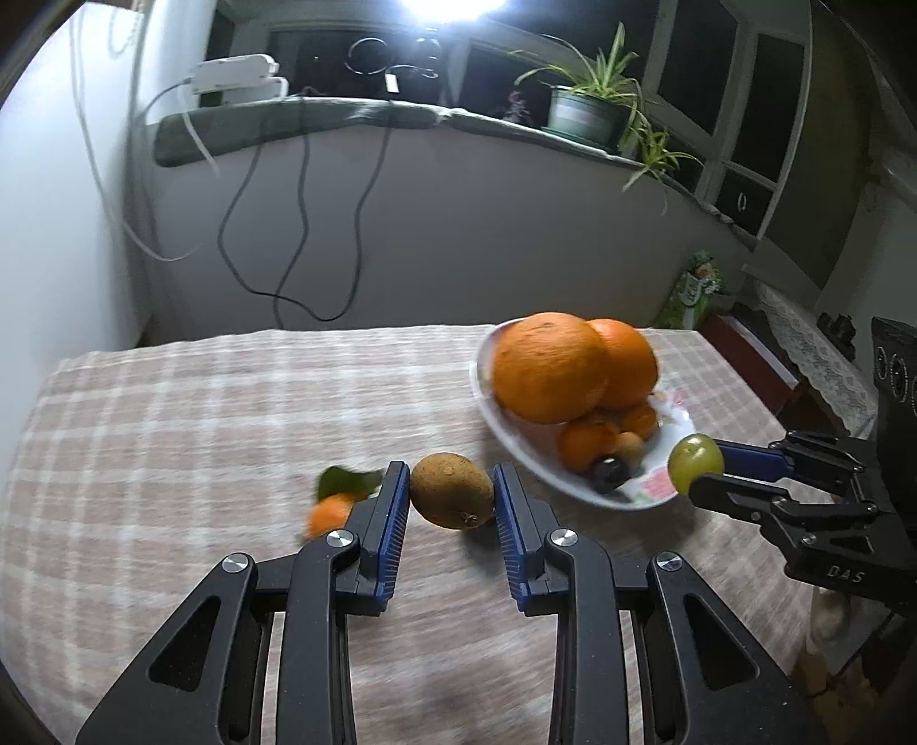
The true width of the big orange at (x=549, y=376) is 0.07 metres.
Comparing the brown kiwi with the plate, the nearer to the camera is the brown kiwi.
The big orange at (x=549, y=376) appears at a camera distance of 0.18 metres.
